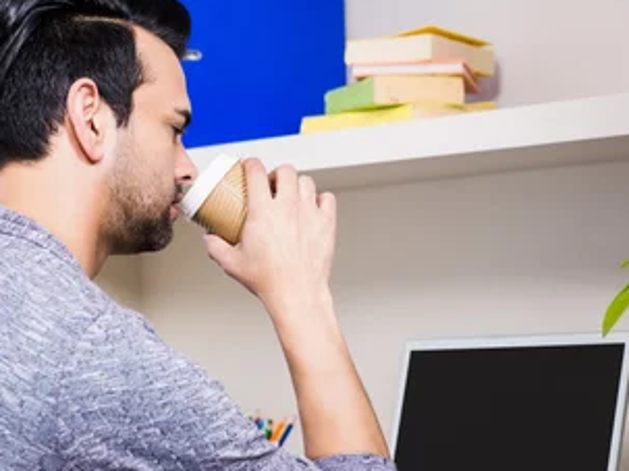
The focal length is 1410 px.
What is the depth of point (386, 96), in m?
1.734
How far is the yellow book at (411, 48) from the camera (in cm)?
174.7
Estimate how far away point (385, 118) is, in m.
1.742
